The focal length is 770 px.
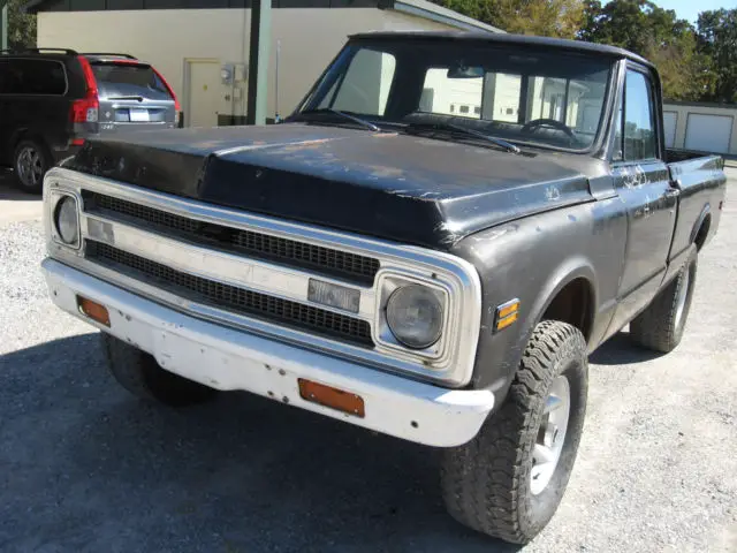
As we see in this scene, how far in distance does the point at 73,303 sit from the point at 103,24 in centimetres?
1831

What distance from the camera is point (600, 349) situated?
18.0ft

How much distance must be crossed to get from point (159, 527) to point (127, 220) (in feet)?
3.85

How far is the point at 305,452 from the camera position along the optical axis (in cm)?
361

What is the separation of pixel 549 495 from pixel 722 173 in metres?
3.85

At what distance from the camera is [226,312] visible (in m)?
2.65

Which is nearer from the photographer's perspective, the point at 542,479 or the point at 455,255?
the point at 455,255

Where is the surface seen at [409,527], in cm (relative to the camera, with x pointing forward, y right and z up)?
(307, 16, -99)

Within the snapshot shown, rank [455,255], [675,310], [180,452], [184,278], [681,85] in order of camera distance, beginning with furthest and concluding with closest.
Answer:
[681,85] > [675,310] > [180,452] > [184,278] > [455,255]

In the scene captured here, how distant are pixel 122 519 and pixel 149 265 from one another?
98cm

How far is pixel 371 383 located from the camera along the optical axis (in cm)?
231

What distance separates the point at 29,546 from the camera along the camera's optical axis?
277 centimetres

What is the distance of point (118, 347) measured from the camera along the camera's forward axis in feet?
12.2

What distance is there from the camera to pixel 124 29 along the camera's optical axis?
19094 millimetres

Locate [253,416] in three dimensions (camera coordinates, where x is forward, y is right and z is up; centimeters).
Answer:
(396, -59, -71)

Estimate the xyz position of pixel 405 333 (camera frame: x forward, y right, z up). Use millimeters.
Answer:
(2340, 113, -172)

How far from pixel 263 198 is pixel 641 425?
8.75ft

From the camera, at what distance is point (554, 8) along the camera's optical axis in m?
28.0

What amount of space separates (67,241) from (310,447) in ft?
4.71

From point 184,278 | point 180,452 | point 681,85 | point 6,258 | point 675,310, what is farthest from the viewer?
point 681,85

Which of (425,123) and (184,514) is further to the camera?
(425,123)

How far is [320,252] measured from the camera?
2.46 m
